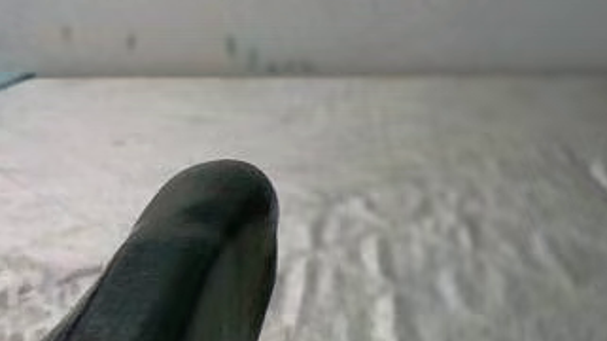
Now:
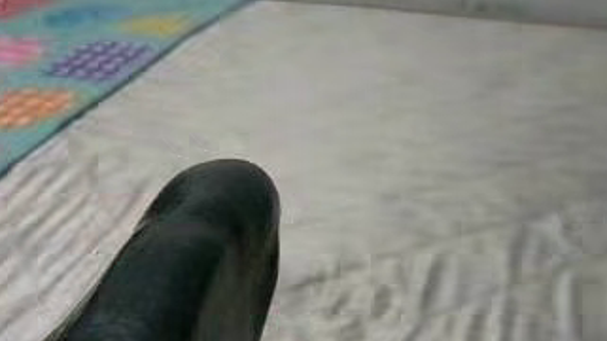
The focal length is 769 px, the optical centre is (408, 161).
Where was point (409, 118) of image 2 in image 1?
[199, 144]
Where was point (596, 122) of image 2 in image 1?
[392, 132]
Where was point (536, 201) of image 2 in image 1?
[336, 189]
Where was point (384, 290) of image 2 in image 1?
hidden
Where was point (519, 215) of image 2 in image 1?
[319, 200]
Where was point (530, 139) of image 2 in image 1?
[327, 148]
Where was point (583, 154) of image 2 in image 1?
[381, 154]
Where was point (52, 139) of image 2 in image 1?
out of view
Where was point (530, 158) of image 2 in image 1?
[328, 160]
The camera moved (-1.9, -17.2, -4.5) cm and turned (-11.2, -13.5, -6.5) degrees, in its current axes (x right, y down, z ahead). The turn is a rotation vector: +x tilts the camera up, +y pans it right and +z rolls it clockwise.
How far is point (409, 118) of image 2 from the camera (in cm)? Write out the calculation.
Match in image 1: (199, 144)
Lens distortion: small
With the camera's turn undone = (199, 144) rotated by (11.2, 13.5, 6.5) degrees = (394, -19)
Parallax in y = -19 - 118 = -137 px
Pixels from centre = -19 - 161 = -180 px
Depth = (focal length * move down - pixels from centre * move ahead) / parallax = (769 * (-17.2) - (-180) * (-4.5)) / (-137) = (-13226.8 - 810) / (-137) = -14036.8 / (-137) = 102.5 cm
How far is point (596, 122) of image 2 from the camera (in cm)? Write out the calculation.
Match in image 1: (392, 132)
Lens distortion: small
With the camera's turn undone = (392, 132) rotated by (11.2, 13.5, 6.5) degrees = (591, -16)
Parallax in y = -16 - 122 = -138 px
Pixels from centre = -16 - 161 = -177 px
Depth = (focal length * move down - pixels from centre * move ahead) / parallax = (769 * (-17.2) - (-177) * (-4.5)) / (-138) = (-13226.8 - 796.5) / (-138) = -14023.3 / (-138) = 101.6 cm
